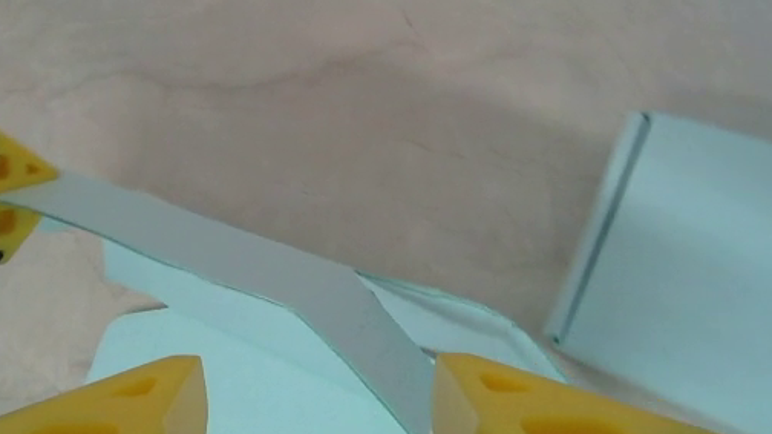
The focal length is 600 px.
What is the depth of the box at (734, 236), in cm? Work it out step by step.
Physical size ≈ 10.3 cm
Edges: (671, 401), (770, 143)
Size in the image = sqrt((770 - 671)^2 + (401 - 143)^2) = 276 px
Depth = focal length * physical size / size in the image = 600 * 10.3 / 276 = 22.4 cm
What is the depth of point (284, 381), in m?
0.314
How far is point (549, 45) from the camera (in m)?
0.313
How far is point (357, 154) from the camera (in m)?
0.339
